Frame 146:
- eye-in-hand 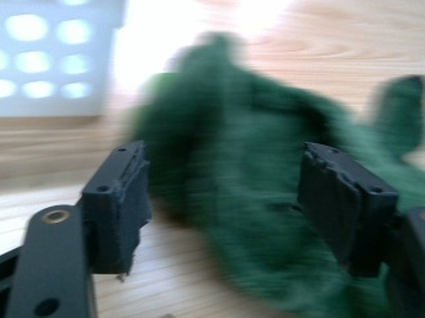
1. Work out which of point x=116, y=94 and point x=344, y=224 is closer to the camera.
point x=344, y=224
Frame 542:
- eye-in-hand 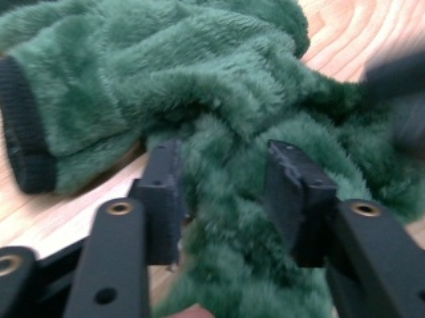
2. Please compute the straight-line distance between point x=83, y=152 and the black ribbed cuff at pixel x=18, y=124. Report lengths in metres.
0.025
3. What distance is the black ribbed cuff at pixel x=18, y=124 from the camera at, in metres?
0.102
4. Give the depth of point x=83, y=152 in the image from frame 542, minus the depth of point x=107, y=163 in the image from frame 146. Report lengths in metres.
0.035
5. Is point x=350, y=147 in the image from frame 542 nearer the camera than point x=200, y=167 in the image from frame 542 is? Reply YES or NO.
NO
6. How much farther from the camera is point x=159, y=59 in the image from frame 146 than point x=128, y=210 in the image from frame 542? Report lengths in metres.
0.122
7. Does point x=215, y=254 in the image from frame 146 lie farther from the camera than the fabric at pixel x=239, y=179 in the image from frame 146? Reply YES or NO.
NO
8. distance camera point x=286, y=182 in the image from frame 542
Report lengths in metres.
0.084
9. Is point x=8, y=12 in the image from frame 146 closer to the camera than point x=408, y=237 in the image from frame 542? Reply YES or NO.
NO
